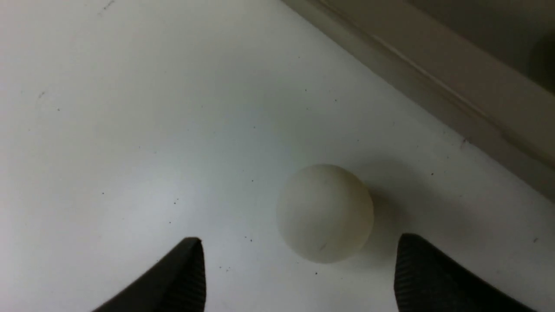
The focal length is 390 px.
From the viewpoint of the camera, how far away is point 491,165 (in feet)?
0.58

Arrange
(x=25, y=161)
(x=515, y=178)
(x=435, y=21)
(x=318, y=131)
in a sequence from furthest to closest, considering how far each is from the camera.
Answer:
1. (x=25, y=161)
2. (x=318, y=131)
3. (x=515, y=178)
4. (x=435, y=21)

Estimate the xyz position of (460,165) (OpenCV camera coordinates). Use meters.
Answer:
(0.079, 0.001, 0.180)

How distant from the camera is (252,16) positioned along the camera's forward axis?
0.23 m

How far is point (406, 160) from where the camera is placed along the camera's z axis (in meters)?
0.18

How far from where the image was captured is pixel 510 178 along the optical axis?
17.3cm

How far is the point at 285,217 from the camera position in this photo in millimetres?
157

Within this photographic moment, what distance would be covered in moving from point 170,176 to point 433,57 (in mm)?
150

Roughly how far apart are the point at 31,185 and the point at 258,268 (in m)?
0.14

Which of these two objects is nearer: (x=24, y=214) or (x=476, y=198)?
(x=476, y=198)

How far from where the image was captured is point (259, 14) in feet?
0.76

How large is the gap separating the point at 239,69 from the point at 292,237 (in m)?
0.11

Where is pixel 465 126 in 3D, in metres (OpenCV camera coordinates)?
(0.071, -0.014, 0.156)

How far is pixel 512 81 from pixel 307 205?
0.265 feet

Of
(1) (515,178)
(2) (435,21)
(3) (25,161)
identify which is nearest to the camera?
(2) (435,21)

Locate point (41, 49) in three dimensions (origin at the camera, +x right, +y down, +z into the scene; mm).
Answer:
(-160, -75, 259)

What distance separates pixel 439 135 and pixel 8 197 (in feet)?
0.77

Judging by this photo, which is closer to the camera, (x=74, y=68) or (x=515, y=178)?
(x=515, y=178)

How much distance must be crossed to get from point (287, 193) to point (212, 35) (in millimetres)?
122

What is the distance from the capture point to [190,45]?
0.23m

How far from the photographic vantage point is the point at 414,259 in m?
0.10

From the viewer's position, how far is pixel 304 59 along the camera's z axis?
0.706 feet

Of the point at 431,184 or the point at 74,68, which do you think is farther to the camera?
the point at 74,68
